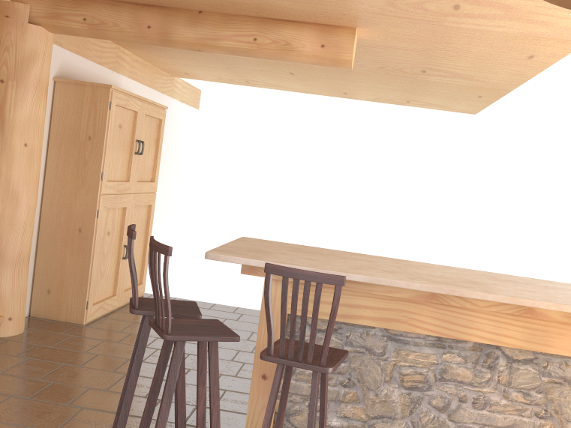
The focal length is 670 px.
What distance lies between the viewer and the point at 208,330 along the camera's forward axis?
366 centimetres

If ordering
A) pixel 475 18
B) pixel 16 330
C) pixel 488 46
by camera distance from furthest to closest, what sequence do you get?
pixel 16 330 > pixel 488 46 > pixel 475 18

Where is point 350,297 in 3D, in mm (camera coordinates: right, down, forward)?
(380, 490, 3898)

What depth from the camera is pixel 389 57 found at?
21.4 ft

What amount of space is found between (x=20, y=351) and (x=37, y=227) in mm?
1521

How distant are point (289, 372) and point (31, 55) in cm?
390

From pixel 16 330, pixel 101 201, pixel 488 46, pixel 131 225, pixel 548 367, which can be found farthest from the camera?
pixel 101 201

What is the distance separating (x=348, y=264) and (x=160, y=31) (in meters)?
2.80

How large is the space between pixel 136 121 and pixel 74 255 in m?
1.65

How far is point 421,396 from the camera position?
3.96 meters

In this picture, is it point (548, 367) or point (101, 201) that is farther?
point (101, 201)

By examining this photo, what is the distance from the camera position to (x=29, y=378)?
5.02 m

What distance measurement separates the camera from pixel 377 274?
3.85 m

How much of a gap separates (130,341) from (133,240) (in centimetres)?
272

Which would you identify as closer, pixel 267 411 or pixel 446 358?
pixel 267 411

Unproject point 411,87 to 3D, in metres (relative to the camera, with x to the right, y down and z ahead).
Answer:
(1.56, -1.56, 8.18)

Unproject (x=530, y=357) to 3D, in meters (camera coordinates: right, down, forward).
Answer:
(1.43, 0.84, 3.83)

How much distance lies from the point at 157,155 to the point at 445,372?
533 centimetres

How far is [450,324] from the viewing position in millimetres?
3833

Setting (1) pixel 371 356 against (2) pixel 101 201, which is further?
(2) pixel 101 201

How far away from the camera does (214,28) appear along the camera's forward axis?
5.61 meters

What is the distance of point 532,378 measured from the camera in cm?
383

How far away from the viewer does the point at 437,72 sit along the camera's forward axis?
6.95 metres
